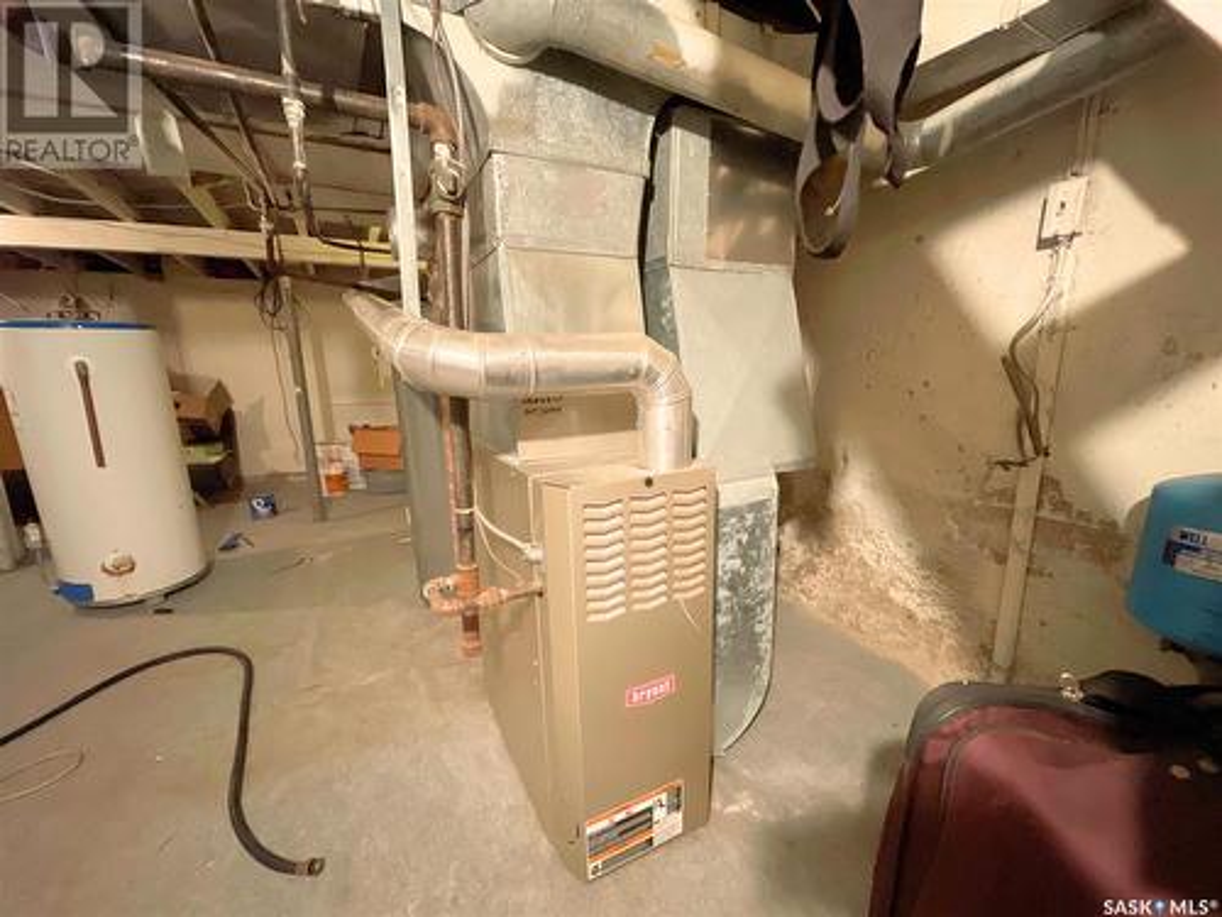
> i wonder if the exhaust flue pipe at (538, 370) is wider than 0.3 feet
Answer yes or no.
yes
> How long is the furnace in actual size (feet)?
3.2 feet
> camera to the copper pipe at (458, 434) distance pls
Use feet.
5.8 feet
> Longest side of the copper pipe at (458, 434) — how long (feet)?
4.6 feet
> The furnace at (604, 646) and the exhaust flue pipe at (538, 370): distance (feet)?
2.2 feet
